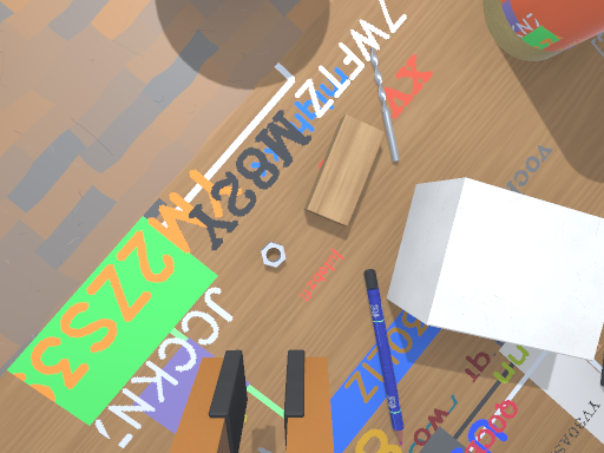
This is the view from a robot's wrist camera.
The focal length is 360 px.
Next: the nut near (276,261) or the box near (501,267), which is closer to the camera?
The box.
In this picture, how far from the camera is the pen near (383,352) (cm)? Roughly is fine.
Roughly 22 centimetres.
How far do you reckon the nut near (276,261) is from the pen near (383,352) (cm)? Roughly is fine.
Roughly 9 centimetres.
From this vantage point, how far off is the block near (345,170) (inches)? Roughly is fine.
Roughly 8 inches.
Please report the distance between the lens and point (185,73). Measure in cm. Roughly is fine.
Roughly 20 centimetres.
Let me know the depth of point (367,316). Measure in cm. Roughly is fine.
Roughly 22 centimetres.
